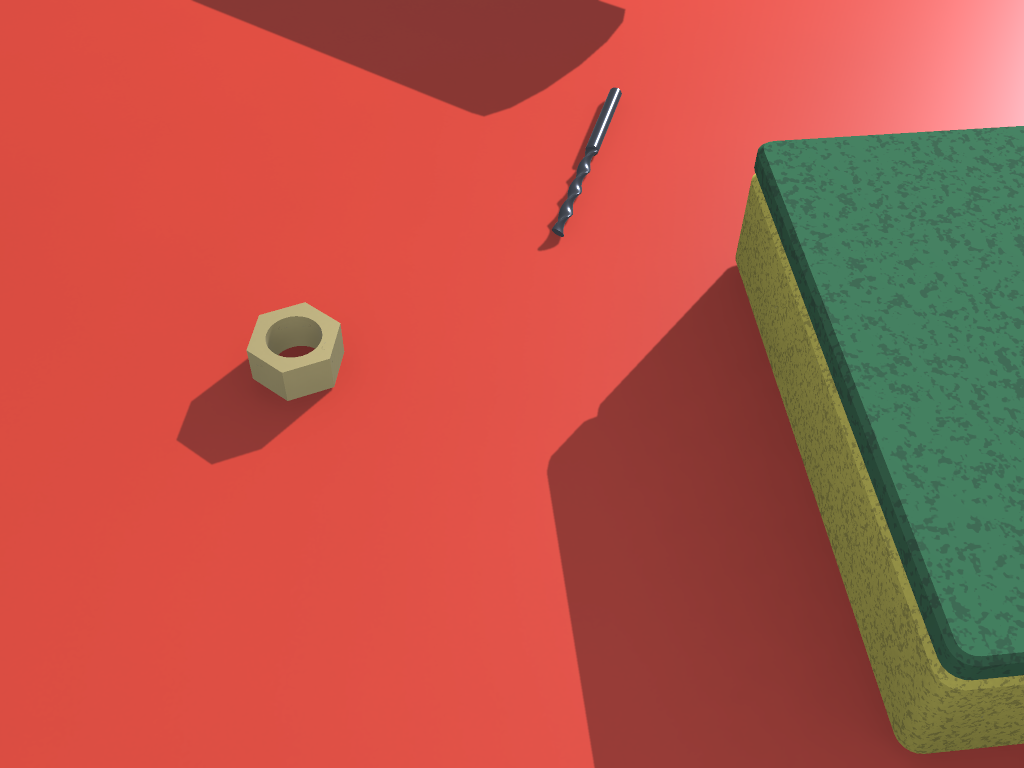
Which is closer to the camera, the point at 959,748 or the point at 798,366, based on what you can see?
the point at 959,748

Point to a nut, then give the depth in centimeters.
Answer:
[293,334], 23.8 centimeters

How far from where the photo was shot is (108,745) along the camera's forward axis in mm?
186

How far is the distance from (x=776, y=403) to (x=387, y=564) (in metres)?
0.081

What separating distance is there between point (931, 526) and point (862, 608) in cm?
2.5

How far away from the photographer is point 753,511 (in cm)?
21.6

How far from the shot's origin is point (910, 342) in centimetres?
20.1

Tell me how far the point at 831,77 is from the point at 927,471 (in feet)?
0.491

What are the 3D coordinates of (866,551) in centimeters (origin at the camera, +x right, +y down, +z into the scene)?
(5.6, 2.7, 19.3)

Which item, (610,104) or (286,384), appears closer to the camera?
(286,384)

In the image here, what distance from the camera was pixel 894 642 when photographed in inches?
7.24

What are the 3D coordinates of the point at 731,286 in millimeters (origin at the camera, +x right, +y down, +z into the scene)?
(46, -20, 253)

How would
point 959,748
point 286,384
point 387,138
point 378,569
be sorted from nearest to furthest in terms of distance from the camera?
point 959,748, point 378,569, point 286,384, point 387,138

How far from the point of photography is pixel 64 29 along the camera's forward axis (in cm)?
31.1

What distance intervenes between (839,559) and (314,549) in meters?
0.090

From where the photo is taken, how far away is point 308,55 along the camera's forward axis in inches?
12.01

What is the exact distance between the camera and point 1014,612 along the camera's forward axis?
0.168m

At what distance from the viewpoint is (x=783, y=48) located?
1.017 feet
